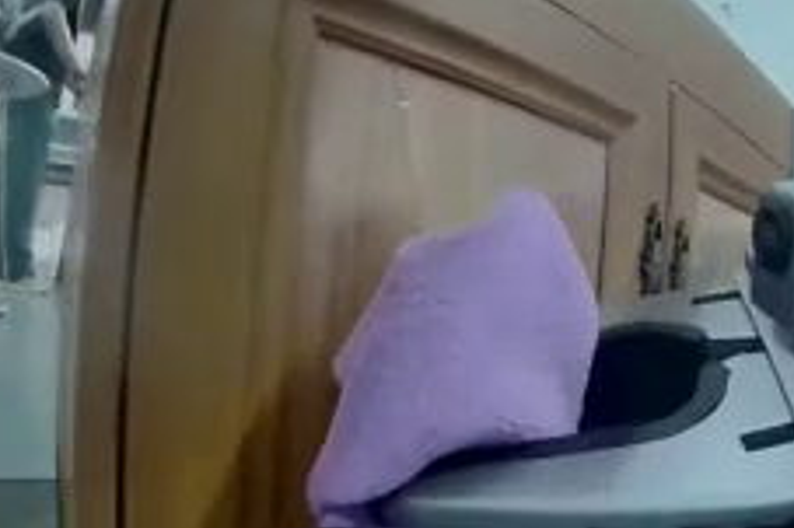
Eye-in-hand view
The cloth is roughly 5.3cm across.
The estimated depth of the cloth from the camera is 12.3cm.
